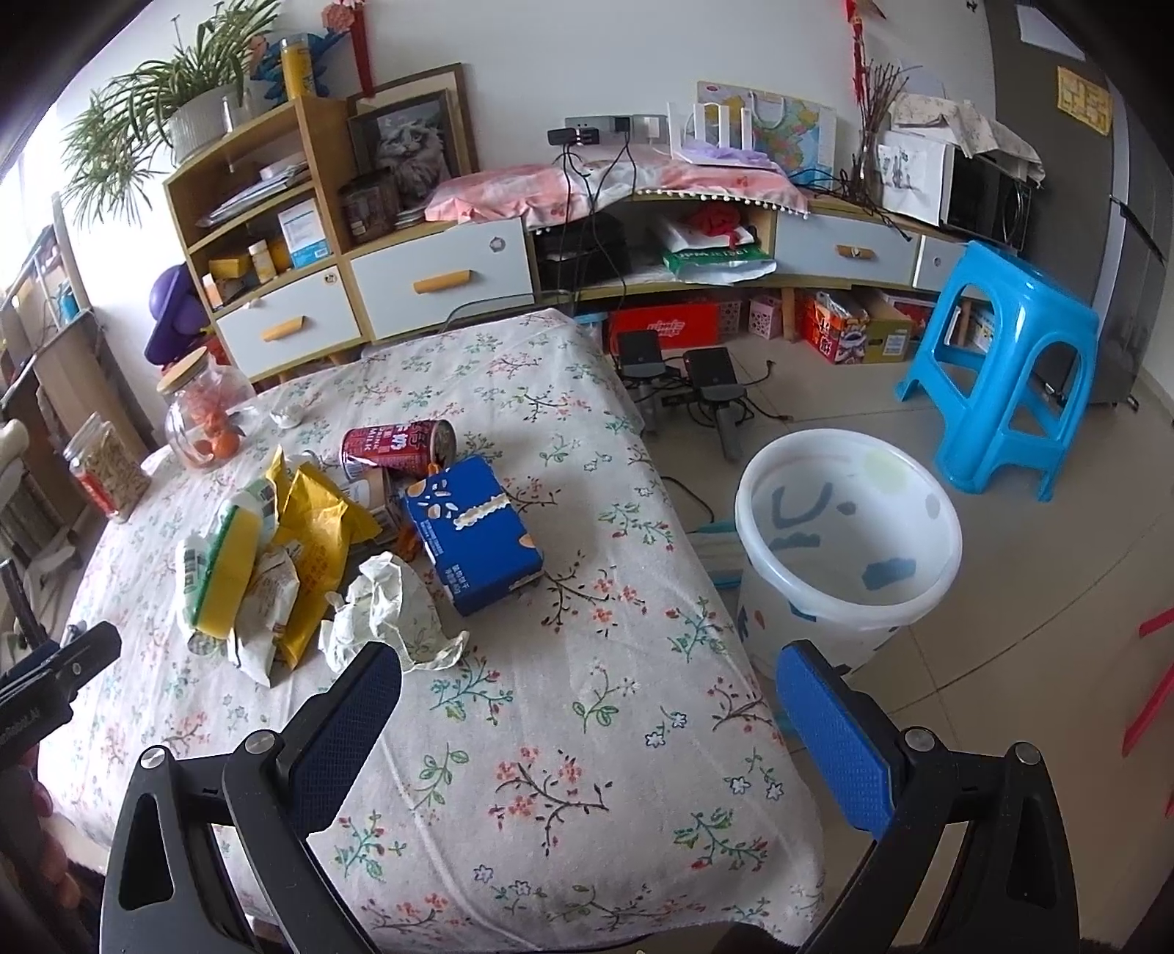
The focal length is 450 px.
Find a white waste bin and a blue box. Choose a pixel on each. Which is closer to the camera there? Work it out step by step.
White waste bin: at (850, 534), depth ≈ 41.4 cm
Blue box: at (478, 544), depth ≈ 25.9 cm
Depths: 25.9 < 41.4
Closer: blue box
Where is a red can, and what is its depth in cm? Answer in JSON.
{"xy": [405, 448], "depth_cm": 30.9}
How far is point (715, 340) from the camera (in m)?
1.080
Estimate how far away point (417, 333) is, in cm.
89.2
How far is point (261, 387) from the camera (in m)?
0.924
